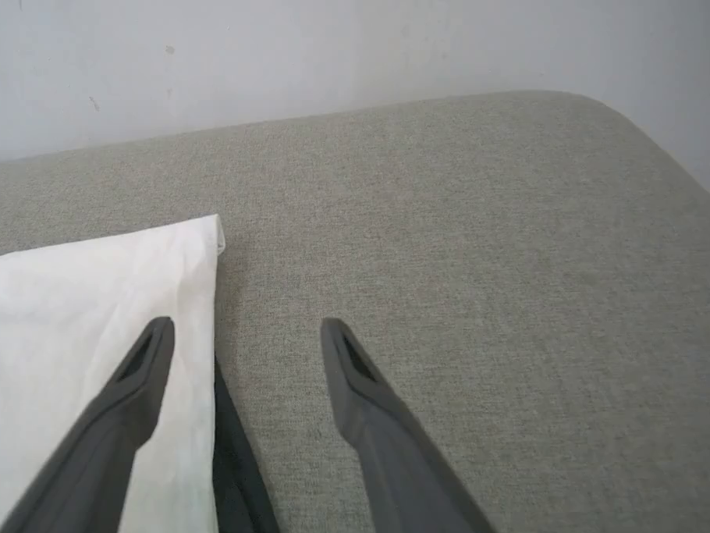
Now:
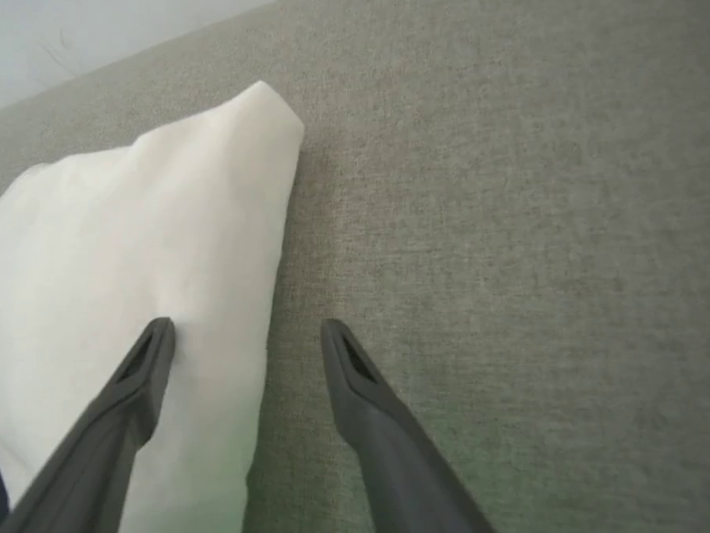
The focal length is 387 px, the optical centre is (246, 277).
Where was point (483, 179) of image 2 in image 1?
[248, 291]
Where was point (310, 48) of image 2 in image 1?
[162, 186]
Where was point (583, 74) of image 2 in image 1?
[312, 229]
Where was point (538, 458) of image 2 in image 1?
[253, 460]
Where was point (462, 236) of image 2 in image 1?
[231, 327]
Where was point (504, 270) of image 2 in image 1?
[250, 348]
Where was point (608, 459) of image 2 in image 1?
[287, 457]
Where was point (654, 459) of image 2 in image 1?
[310, 455]
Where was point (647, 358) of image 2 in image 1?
[313, 398]
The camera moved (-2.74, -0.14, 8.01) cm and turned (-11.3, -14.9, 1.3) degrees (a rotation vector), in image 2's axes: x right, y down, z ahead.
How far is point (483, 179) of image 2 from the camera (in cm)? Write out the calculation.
Match in image 1: (248, 291)
Lens distortion: small
Corrected for the turn = (248, 291) rotated by (11.3, 14.9, -1.3) degrees = (352, 212)
Disparity in x = 352 − 483 = -131 px
Pixels from centre = 352 − 246 = 106 px
Depth = (focal length × move right − pixels from centre × move ahead) / disparity = (387 × (-2.74) − 106 × 8.01) / (-131) = (-1060.38 − 849.06) / (-131) = -1909.44 / (-131) = 14.6 cm
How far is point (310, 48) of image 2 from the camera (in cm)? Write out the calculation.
Match in image 1: (162, 186)
Lens distortion: small
Corrected for the turn = (162, 186) rotated by (11.3, 14.9, -1.3) degrees = (259, 104)
Disparity in y = 104 − 48 = 56 px
Pixels from centre = 104 − 277 = -173 px
Depth = (focal length × move down − pixels from centre × move ahead) / disparity = (387 × (-0.14) − (-173) × 8.01) / 56 = (-54.18 − (-1385.73)) / 56 = 1331.55 / 56 = 23.8 cm
